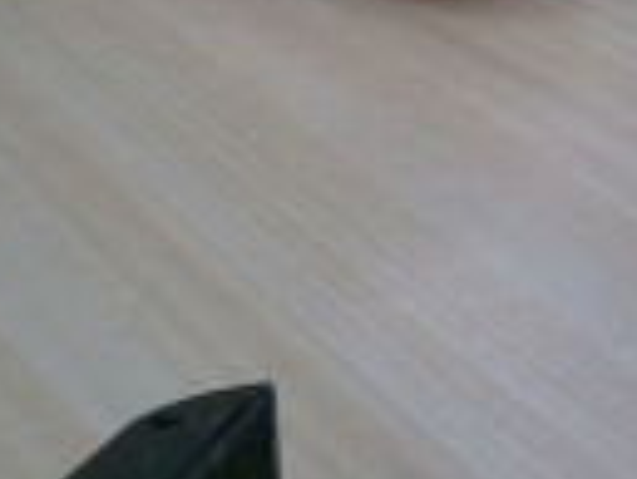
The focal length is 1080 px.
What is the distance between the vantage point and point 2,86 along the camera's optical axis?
0.216 metres

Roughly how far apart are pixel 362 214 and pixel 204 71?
47 millimetres

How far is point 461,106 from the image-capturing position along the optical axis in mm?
189

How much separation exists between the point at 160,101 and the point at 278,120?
0.075 ft

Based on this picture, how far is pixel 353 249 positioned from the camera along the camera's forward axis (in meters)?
0.173

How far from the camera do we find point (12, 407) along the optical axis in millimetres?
168

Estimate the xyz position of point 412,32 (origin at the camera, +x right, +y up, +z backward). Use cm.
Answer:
(1.8, 3.8, -20.4)

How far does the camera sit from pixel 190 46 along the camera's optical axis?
0.698 ft

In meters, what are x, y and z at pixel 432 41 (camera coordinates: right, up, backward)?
(0.021, 0.036, -0.201)

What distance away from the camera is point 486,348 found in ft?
0.511

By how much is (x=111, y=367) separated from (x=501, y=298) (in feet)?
0.190

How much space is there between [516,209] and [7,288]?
0.262ft

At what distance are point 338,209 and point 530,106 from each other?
38mm

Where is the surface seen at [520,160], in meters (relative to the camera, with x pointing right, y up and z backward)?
(0.033, 0.013, -0.177)

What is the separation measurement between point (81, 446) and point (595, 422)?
72 mm

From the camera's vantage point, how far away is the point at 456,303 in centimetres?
16.2

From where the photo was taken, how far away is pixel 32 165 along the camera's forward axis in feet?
0.658

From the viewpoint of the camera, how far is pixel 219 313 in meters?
0.171
